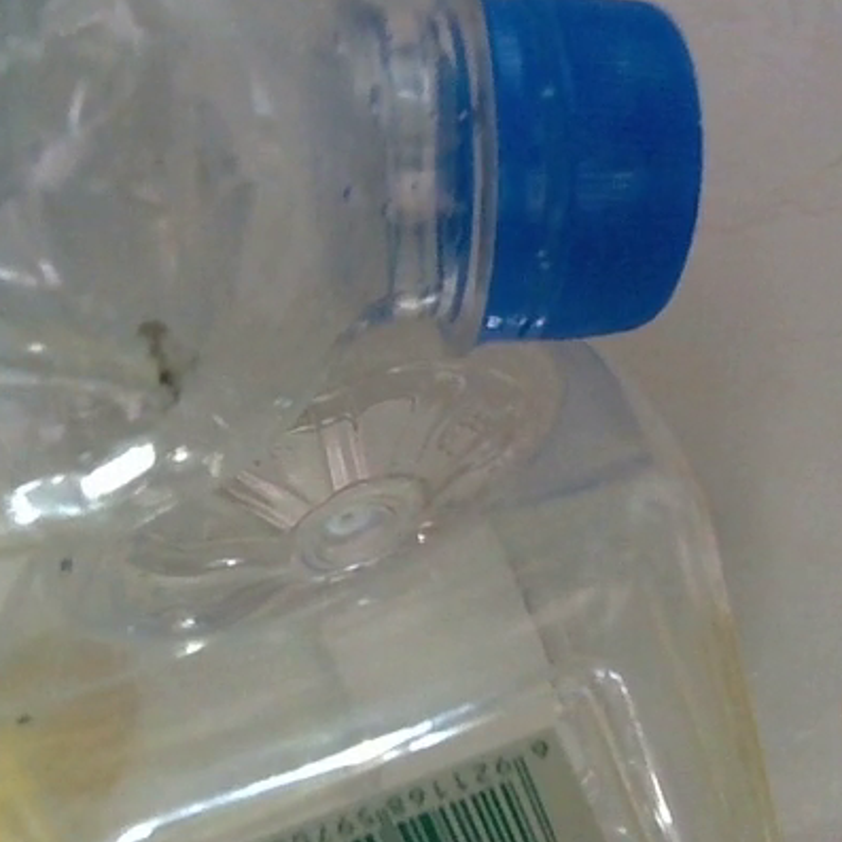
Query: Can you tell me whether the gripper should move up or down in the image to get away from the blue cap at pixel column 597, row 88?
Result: Down.
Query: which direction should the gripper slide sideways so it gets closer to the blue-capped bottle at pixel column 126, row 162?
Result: Left.
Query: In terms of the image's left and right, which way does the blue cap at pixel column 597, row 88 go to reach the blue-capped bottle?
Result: Left.
